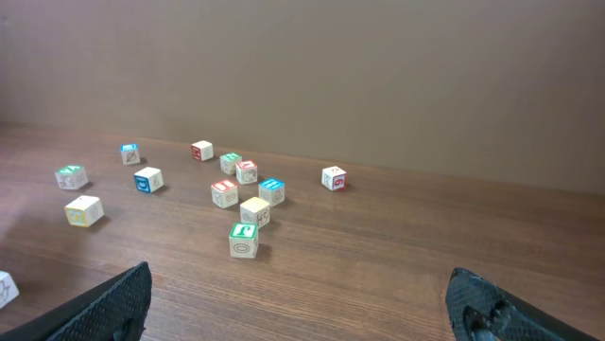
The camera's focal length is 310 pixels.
Input: Could a parallel gripper set to 2 inches close around the red-faced cube at (333, 174)?
a. No
b. Yes
Output: b
Input: For the small wooden cube at (85, 212) and the red-faced cube at (333, 174), whose distance to the camera is larger?
a. the small wooden cube
b. the red-faced cube
Output: b
